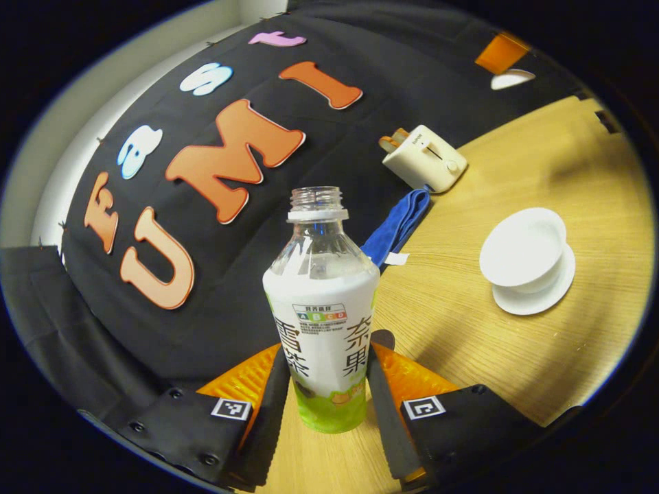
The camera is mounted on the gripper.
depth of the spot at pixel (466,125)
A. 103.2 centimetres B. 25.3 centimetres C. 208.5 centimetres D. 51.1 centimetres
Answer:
D.
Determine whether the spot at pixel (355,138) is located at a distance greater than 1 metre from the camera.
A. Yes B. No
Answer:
B.
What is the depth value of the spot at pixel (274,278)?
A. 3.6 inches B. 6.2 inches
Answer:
A.
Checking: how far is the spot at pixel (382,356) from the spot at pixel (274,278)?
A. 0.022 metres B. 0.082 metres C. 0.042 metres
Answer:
B.
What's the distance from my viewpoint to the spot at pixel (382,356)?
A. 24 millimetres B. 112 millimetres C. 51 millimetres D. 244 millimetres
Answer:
B.
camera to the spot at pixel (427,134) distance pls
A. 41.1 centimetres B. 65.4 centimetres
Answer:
A.
